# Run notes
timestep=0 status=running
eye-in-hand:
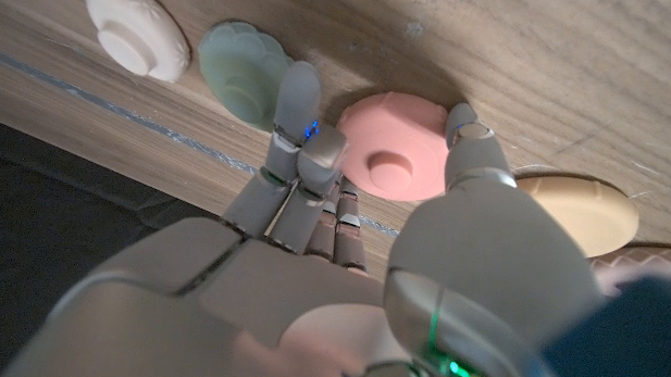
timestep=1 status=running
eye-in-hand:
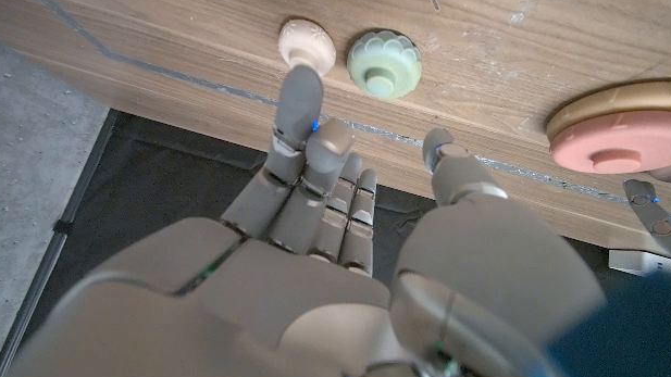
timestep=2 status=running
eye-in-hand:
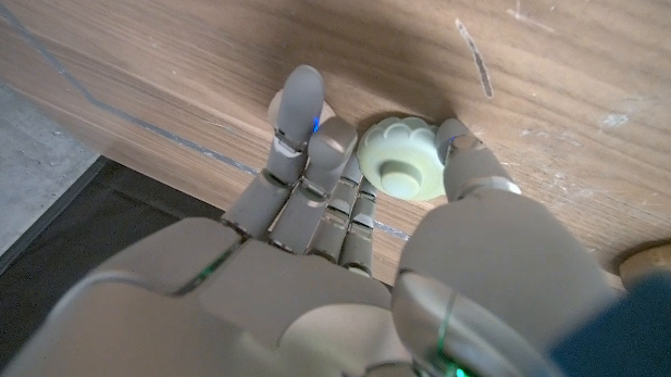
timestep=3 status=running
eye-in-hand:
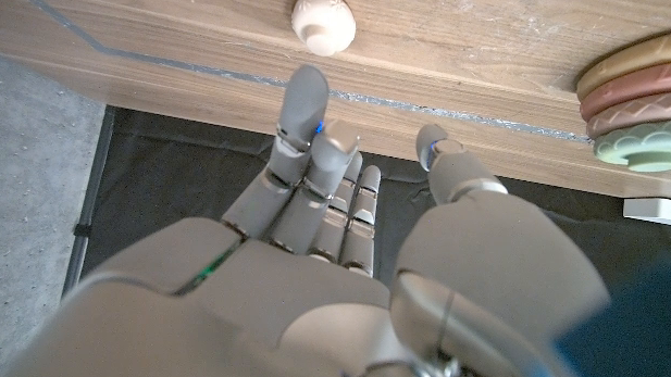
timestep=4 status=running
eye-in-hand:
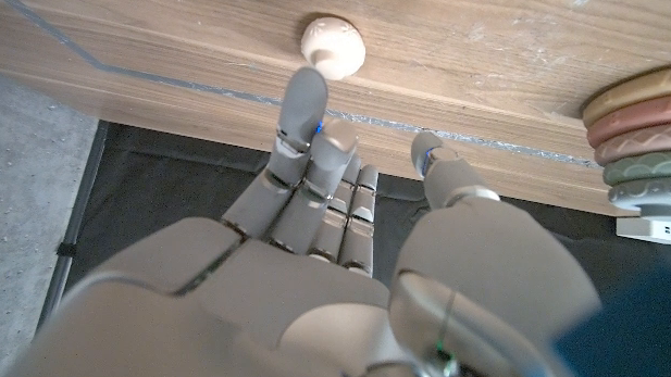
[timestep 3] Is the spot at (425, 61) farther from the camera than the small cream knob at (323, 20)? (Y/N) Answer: Y
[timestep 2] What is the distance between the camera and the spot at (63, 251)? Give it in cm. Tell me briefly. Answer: 46.9 cm, roughly.
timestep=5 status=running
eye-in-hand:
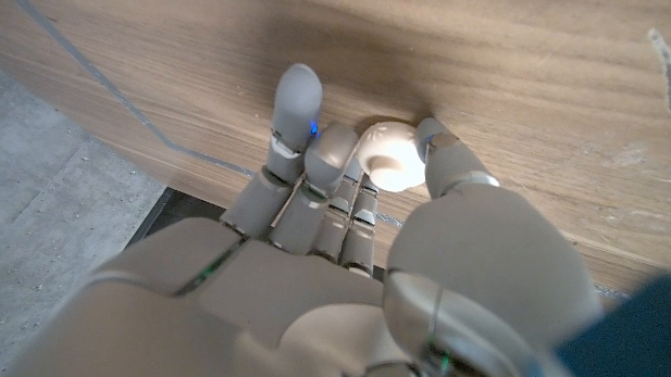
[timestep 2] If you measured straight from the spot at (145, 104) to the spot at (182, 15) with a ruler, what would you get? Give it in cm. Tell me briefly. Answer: roughly 15.2 cm
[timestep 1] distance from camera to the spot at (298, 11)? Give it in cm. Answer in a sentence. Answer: Its depth is about 19.6 cm.
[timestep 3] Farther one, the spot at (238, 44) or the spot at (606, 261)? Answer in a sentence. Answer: I'd go with the spot at (606, 261).
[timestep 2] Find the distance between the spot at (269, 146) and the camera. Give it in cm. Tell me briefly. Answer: Roughly 22.7 cm from the viewpoint.
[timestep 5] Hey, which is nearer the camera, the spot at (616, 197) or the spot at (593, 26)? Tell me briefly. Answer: The spot at (593, 26), by the look of it.
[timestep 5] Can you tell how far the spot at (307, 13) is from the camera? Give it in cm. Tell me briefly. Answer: Somewhere near 9.5 cm.
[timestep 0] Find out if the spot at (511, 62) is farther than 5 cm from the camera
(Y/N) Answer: Y
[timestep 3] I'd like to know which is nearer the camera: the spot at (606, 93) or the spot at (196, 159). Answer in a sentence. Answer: I'd say the spot at (606, 93).
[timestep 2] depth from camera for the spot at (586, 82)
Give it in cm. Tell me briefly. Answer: 9.4 cm or so.
